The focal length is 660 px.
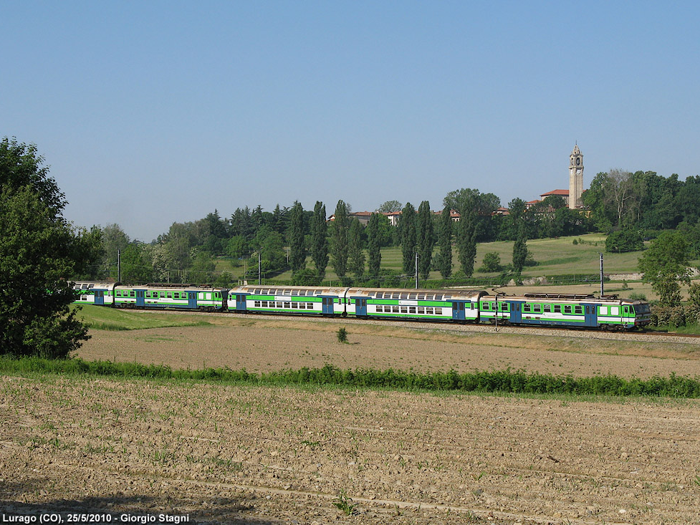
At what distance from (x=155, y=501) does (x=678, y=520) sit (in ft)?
30.8

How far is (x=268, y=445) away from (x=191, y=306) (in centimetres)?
5972

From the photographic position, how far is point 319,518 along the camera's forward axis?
37.7ft

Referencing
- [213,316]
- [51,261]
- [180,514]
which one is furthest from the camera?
[213,316]

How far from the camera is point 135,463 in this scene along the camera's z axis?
46.8 ft

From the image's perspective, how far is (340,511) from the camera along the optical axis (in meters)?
11.9

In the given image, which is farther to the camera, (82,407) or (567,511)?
(82,407)

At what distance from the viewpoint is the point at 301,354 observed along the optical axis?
4277cm

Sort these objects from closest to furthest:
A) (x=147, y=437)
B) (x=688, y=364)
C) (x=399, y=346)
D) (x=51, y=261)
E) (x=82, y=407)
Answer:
(x=147, y=437) → (x=82, y=407) → (x=51, y=261) → (x=688, y=364) → (x=399, y=346)

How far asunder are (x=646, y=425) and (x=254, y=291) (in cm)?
5309

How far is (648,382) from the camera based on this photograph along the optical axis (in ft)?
95.8

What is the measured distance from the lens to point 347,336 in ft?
180

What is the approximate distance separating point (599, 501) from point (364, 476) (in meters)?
4.62

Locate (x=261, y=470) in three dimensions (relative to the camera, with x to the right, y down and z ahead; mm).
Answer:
(-1876, 4437, 14073)

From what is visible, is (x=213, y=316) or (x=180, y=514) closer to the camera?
(x=180, y=514)

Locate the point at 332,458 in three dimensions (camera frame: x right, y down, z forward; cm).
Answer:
(-39, 446, 1512)

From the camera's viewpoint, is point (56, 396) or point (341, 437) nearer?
point (341, 437)

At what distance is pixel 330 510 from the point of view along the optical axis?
12.0m

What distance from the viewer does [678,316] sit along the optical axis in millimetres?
57705

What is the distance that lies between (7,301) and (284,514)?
2425 centimetres

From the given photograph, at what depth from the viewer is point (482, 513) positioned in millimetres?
12008

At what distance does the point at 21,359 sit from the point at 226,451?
57.2 feet

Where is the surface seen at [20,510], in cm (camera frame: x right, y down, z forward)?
(-554, 417, 1106)
